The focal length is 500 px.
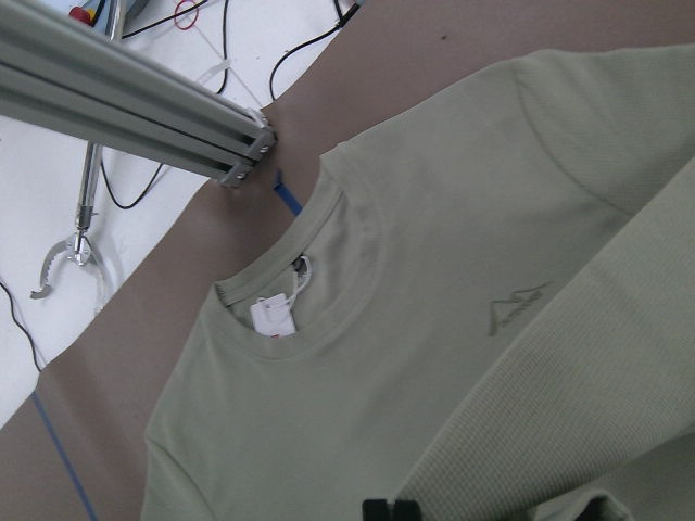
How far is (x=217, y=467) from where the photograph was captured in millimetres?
463

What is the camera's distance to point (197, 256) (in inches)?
19.23

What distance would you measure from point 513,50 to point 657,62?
0.095 m

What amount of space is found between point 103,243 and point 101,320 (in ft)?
0.634

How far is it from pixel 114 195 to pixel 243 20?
0.964 ft

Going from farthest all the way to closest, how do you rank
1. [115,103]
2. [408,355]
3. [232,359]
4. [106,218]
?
[106,218], [232,359], [408,355], [115,103]

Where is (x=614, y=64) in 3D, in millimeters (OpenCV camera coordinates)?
(181, -133, 341)

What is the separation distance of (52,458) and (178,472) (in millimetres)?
191

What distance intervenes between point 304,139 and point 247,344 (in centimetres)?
19.1

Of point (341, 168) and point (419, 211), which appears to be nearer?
point (419, 211)

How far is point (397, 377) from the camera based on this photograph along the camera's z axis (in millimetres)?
393

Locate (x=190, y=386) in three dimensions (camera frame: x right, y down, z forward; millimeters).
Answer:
(-152, 123, 483)

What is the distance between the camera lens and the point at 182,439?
1.583 ft

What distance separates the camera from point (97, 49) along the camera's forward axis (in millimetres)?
288

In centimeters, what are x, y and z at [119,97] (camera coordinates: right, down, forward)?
(-14.5, -10.2, 31.7)

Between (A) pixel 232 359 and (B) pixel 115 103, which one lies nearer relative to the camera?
(B) pixel 115 103

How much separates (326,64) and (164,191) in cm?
31.9

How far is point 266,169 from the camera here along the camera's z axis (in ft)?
1.490

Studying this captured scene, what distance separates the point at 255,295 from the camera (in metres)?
0.456

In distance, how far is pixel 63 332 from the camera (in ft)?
2.367

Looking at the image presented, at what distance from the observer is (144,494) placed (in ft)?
1.643

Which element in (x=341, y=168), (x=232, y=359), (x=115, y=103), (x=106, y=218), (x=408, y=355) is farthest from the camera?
(x=106, y=218)

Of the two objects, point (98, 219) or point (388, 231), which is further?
point (98, 219)
